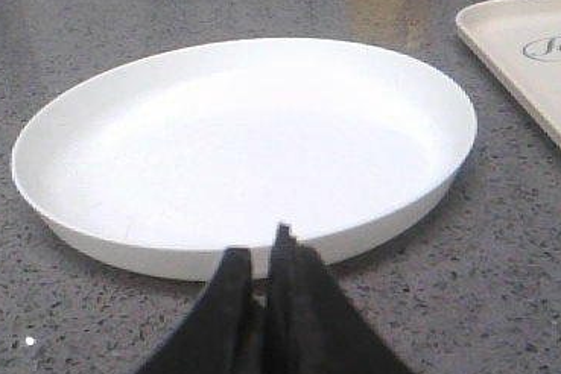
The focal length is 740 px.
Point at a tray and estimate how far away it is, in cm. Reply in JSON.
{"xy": [178, 155], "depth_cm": 32.5}
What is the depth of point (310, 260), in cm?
11.1
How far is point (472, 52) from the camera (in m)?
0.409
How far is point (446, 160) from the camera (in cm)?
28.5
